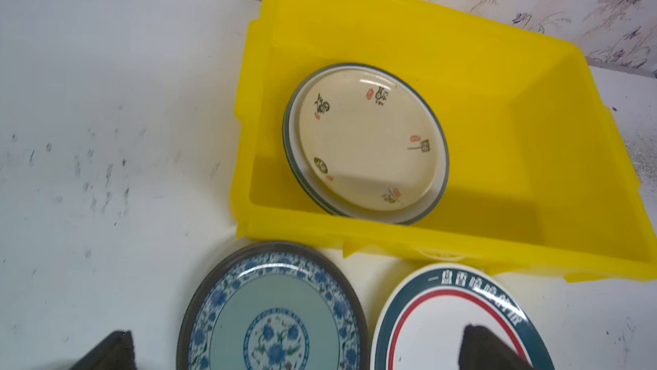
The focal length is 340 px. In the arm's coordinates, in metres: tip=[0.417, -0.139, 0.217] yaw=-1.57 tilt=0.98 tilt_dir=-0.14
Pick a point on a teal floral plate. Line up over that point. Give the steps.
Teal floral plate: at (274, 344)
Spot straight below the gripper: (245, 351)
Gap right in the picture ~ 0.023 m
Gap up in the picture ~ 0.005 m
Picture right, in the arm's axes = (cos(yaw), sin(yaw)) = (cos(-1.57), sin(-1.57)) = (0.001, -1.000)
Picture up, in the arm's axes = (-sin(yaw), cos(yaw)) = (1.000, 0.001)
Move = gap right * picture right + gap up * picture up = 0.023 * (0.001, -1.000) + 0.005 * (1.000, 0.001) = (0.005, -0.023) m
Goal = tip + move = (0.417, -0.139) + (0.005, -0.023) = (0.422, -0.162) m
Length of the move = sqrt(0.005**2 + (-0.023)**2) = 0.024 m
Lined up to begin with (within 0.02 m)? 0.024 >= 0.02, so no
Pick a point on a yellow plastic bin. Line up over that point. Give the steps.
Yellow plastic bin: at (541, 206)
Spot straight below the gripper: (245, 351)
Gap right in the picture ~ 0.329 m
Gap up in the picture ~ 0.133 m
Picture right, in the arm's axes = (cos(yaw), sin(yaw)) = (cos(-1.57), sin(-1.57)) = (0.001, -1.000)
Picture up, in the arm's axes = (-sin(yaw), cos(yaw)) = (1.000, 0.001)
Move = gap right * picture right + gap up * picture up = 0.329 * (0.001, -1.000) + 0.133 * (1.000, 0.001) = (0.133, -0.329) m
Goal = tip + move = (0.417, -0.139) + (0.133, -0.329) = (0.550, -0.468) m
Length of the move = sqrt(0.133**2 + (-0.329)**2) = 0.355 m
Lined up to begin with (within 0.02 m)? 0.355 >= 0.02, so no
